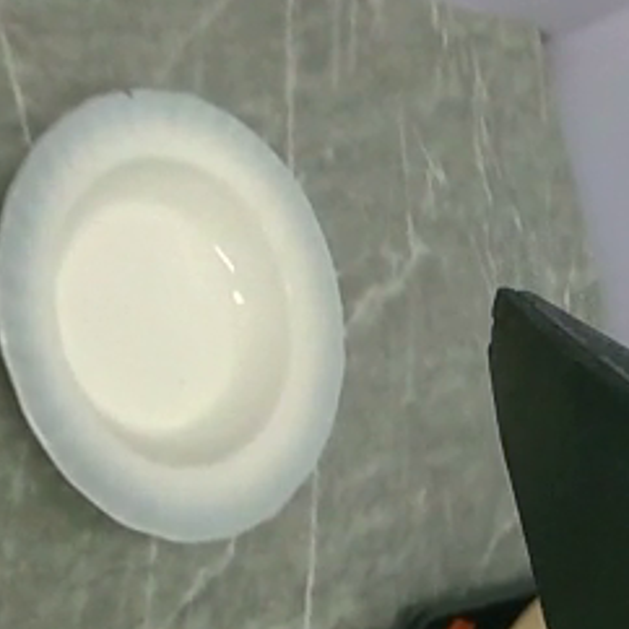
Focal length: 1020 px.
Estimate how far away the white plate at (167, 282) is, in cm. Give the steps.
Actual span ≈ 20.3 cm
Opposite edges: (168, 92), (168, 536)
Apparent span = 536 − 92 = 444 px
Depth = focal length × actual span / apparent span = 1020 × 20.3 / 444 = 46.6 cm
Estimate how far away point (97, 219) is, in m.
0.479
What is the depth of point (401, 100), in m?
0.714
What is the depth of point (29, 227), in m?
0.428
